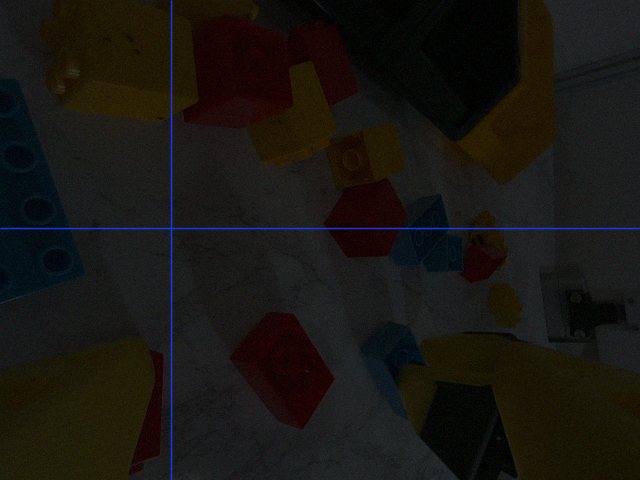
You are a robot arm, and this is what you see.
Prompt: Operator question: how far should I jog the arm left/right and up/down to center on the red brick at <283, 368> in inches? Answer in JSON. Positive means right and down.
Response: {"right_in": -0.7, "down_in": 2.9}

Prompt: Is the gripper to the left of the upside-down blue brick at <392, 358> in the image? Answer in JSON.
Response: {"result": true}

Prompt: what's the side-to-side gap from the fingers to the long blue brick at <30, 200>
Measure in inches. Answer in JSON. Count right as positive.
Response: {"right_in": -3.5}

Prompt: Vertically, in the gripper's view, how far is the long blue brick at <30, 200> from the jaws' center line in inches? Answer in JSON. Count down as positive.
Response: {"down_in": -1.0}

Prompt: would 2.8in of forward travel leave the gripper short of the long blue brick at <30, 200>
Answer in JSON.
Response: {"result": false}

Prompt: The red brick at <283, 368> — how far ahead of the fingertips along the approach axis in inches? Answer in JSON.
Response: {"result_in": 2.5}

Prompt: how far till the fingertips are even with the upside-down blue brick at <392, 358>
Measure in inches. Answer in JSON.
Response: {"result_in": 4.7}

